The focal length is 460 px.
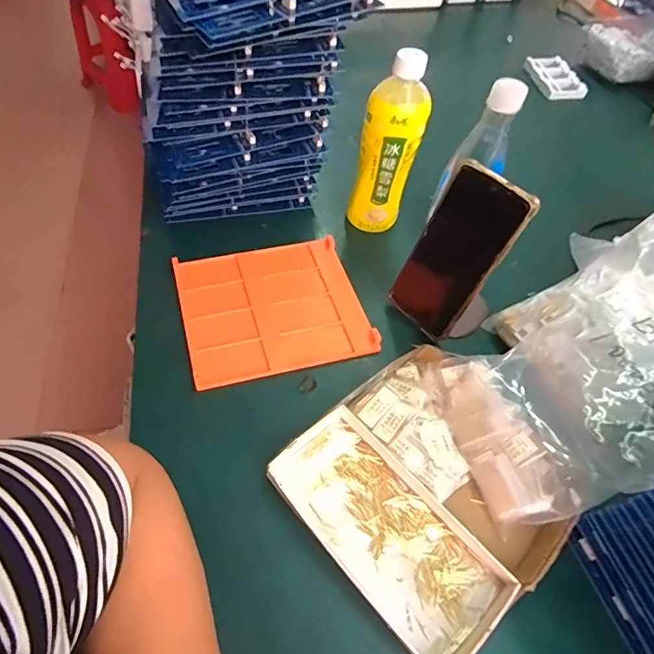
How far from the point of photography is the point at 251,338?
0.48 m

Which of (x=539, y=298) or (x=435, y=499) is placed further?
(x=539, y=298)

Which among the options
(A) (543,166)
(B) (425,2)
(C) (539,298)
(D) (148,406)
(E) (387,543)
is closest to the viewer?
(E) (387,543)

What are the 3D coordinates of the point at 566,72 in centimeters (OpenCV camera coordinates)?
(42.2, -45.6, 87.5)

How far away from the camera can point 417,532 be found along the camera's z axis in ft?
1.30

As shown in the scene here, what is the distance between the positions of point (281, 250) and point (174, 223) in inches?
5.74

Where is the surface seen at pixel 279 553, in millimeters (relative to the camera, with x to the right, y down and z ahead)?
(-41, 184, 382)

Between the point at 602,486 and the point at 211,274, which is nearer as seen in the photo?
the point at 602,486

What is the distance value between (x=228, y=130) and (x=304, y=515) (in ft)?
1.31

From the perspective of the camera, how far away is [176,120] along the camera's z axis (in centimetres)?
47.7

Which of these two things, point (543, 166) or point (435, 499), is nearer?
point (435, 499)

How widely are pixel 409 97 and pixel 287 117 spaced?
5.15 inches

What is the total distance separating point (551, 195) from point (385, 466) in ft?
2.28

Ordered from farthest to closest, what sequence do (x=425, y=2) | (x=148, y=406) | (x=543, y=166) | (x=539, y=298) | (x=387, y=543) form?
(x=425, y=2), (x=543, y=166), (x=539, y=298), (x=148, y=406), (x=387, y=543)

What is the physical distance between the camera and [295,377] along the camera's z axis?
0.47m

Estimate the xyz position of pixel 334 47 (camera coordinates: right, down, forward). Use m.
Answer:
(0.005, -0.296, 0.486)

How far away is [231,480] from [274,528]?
0.05 meters

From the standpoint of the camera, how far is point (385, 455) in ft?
1.40

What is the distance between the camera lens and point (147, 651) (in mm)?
233

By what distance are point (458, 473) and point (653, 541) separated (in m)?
0.13

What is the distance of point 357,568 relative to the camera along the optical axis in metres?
0.37

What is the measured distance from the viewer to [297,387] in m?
0.46

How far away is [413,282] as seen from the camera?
58.4cm
